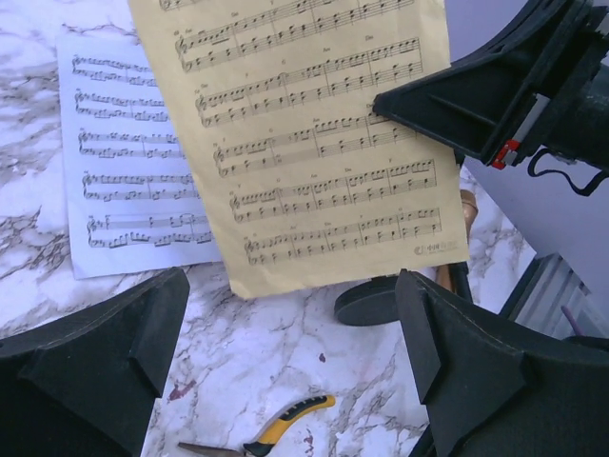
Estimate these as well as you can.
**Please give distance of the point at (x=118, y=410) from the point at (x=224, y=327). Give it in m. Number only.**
0.278

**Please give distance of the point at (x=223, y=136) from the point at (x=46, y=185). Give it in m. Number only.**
0.198

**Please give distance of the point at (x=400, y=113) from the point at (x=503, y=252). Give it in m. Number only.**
0.460

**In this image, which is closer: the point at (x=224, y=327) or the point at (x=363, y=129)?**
point at (x=363, y=129)

